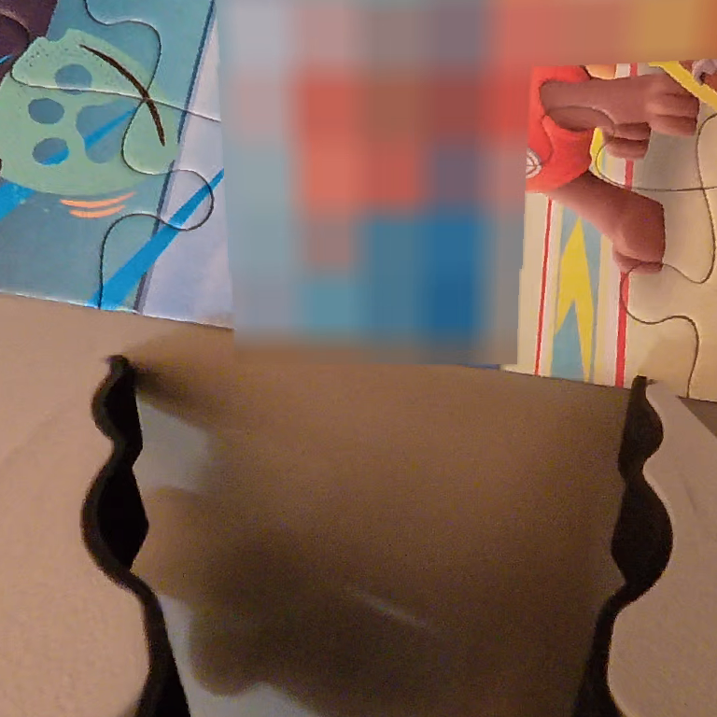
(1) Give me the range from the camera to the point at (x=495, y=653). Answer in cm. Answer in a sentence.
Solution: From where the picture was taken, the point at (x=495, y=653) is about 14.0 centimeters away.
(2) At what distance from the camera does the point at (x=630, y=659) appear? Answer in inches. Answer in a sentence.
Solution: The point at (x=630, y=659) sits 2.8 inches from the camera.
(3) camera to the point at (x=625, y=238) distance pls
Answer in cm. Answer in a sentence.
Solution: From where the picture was taken, the point at (x=625, y=238) is about 15.3 centimeters away.
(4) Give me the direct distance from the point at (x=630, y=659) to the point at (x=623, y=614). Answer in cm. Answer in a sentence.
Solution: The Euclidean distance from the point at (x=630, y=659) to the point at (x=623, y=614) measures 0.6 centimeters.
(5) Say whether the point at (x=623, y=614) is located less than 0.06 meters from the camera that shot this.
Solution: no
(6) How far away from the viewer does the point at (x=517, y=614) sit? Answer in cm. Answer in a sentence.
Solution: The point at (x=517, y=614) is at a depth of 14.1 centimeters.
